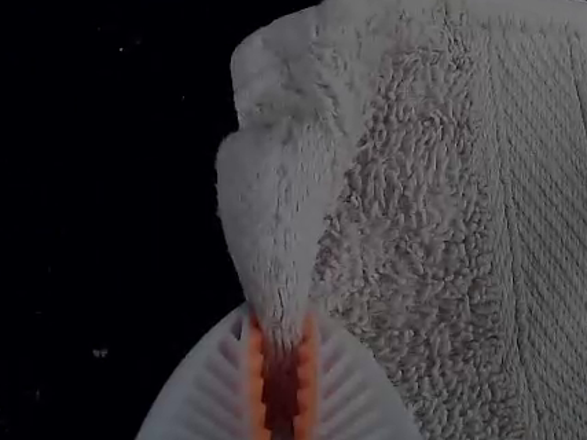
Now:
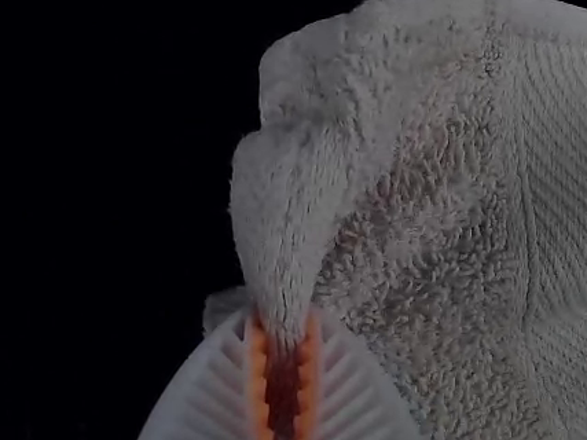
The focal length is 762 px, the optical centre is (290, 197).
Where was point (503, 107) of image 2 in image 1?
moved
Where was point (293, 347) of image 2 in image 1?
moved
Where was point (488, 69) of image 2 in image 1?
moved
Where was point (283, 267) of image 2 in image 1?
moved
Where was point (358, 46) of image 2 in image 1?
moved
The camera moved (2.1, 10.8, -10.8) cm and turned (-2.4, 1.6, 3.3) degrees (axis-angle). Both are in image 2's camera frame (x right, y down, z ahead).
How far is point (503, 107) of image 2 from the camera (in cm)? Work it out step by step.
In image 1: it moved, so can't triangulate
Estimated depth ≈ 15.8 cm
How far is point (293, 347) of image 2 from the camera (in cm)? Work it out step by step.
In image 1: it moved, so can't triangulate
Estimated depth ≈ 12.3 cm
